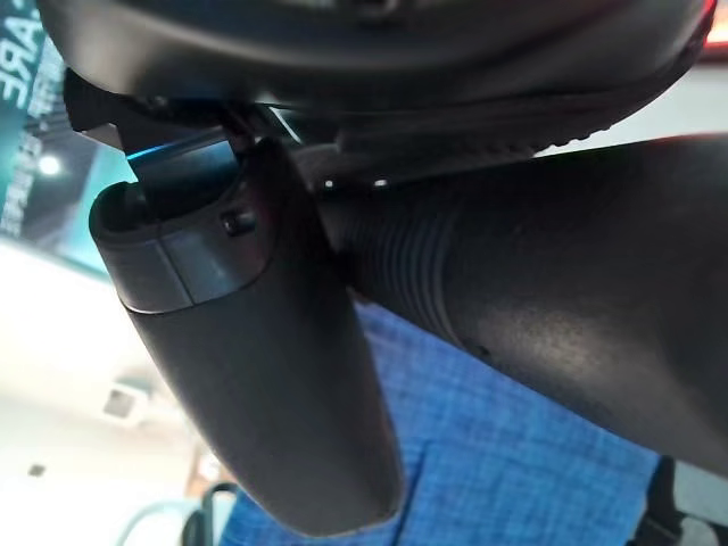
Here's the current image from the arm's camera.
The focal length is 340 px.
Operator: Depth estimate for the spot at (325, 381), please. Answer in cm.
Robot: 7.2
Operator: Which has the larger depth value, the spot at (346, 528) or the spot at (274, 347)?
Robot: spot at (346, 528)
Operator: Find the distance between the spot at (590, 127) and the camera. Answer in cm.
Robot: 6.1
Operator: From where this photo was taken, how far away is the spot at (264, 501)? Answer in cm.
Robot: 8.1
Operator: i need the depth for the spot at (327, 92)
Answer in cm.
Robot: 5.1
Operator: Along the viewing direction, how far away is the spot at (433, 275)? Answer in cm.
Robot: 6.3
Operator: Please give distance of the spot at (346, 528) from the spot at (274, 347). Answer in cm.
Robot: 5.8
